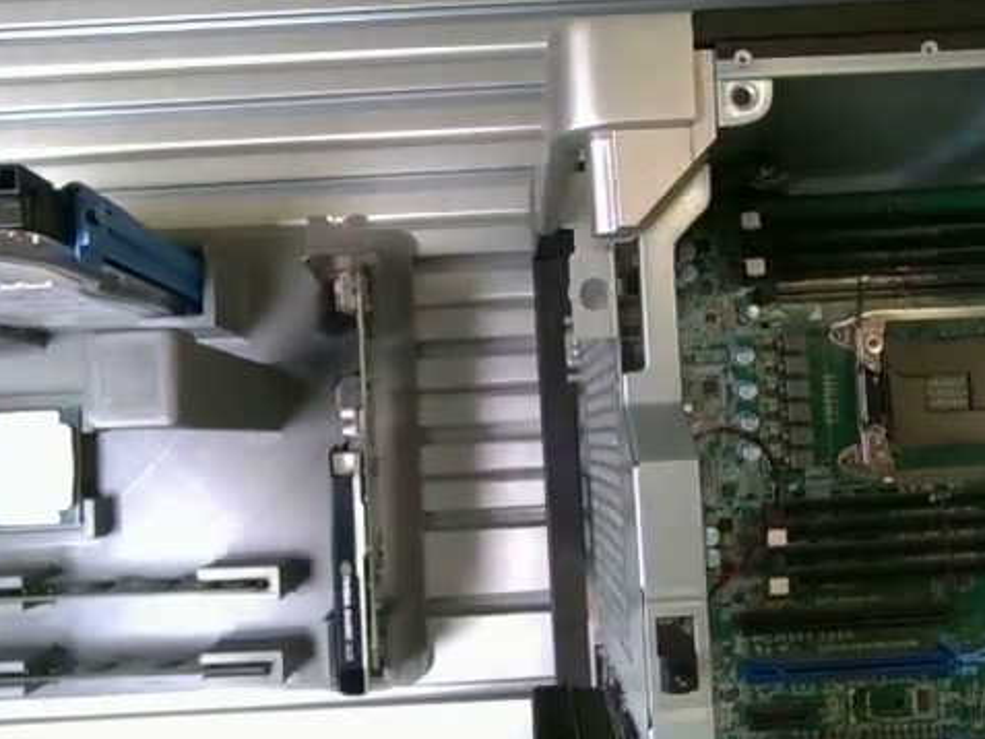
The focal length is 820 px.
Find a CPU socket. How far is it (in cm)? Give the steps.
Pixel: (955, 382)
Opposite edges: (949, 311), (960, 477)
Apparent size = sqrt((960 - 949)**2 + (477 - 311)**2) = 166 px
Actual size ~ 7.5 cm
Distance = focal length * actual size / apparent size = 820 * 7.5 / 166 = 37.0 cm
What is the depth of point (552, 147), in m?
0.229
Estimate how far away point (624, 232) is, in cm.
22.2
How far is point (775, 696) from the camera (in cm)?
35.5
